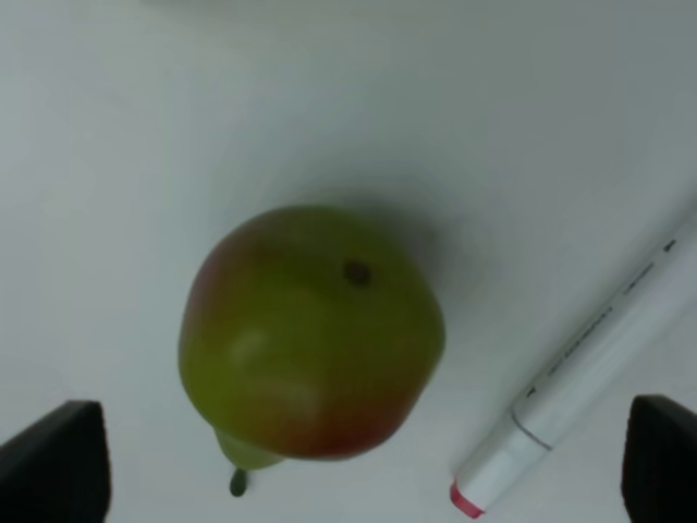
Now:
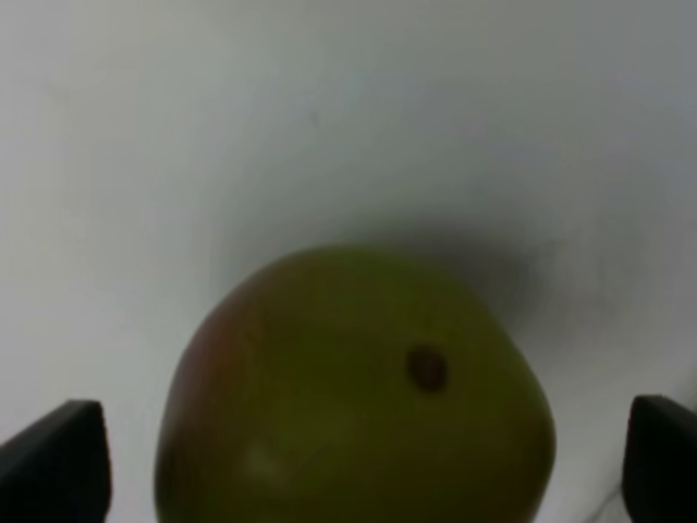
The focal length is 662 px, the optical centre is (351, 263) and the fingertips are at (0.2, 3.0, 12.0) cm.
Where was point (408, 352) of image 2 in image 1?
[345, 263]
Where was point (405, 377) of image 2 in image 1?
[342, 277]
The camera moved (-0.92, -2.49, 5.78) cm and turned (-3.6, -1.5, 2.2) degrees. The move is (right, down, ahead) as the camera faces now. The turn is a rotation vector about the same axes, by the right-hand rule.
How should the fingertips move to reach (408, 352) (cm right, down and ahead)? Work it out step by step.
Same point in image 1: (345, 263)
Lens distortion: small
With the camera's turn undone = (345, 263) rotated by (3.6, 1.5, -2.2) degrees = (362, 221)
Shift in y = 221 − 352 = -131 px
Pixels from centre = 221 − 263 = -42 px
Depth = (focal length × move down − pixels from centre × move ahead) ÷ shift = (662 × (-2.49) − (-42) × 5.78) ÷ (-131) = (-1648.38 − (-242.76)) ÷ (-131) = -1405.62 ÷ (-131) = 10.7 cm
Right of the camera = (x − centre x) × depth ÷ focal length = (408 − 351) × 10.7 ÷ 662 = 0.9 cm
Down from the camera = (y − centre y) × depth ÷ focal length = (352 − 263) × 10.7 ÷ 662 = 1.4 cm
From the fingertips = (right, down, depth) − fingertips = (0.9, 1.4, 10.7) − (0.2, 3.0, 12.0) = (0.7, -1.6, -1.3) cm
Would closing now pinch that exact spot? no
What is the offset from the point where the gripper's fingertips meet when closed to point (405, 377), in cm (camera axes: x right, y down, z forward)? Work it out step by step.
Same point in image 1: (342, 277)
Lens distortion: small
With the camera's turn undone = (342, 277) rotated by (3.6, 1.5, -2.2) degrees = (359, 235)
Shift in y = 235 − 377 = -142 px
Pixels from centre = 235 − 263 = -28 px
Depth = (focal length × move down − pixels from centre × move ahead) ÷ shift = (662 × (-2.49) − (-28) × 5.78) ÷ (-142) = (-1648.38 − (-161.84)) ÷ (-142) = -1486.54 ÷ (-142) = 10.5 cm
Right of the camera = (x − centre x) × depth ÷ focal length = (405 − 351) × 10.5 ÷ 662 = 0.9 cm
Down from the camera = (y − centre y) × depth ÷ focal length = (377 − 263) × 10.5 ÷ 662 = 1.8 cm
From the fingertips = (right, down, depth) − fingertips = (0.9, 1.8, 10.5) − (0.2, 3.0, 12.0) = (0.7, -1.2, -1.5) cm
Would closing now pinch that exact spot? maybe
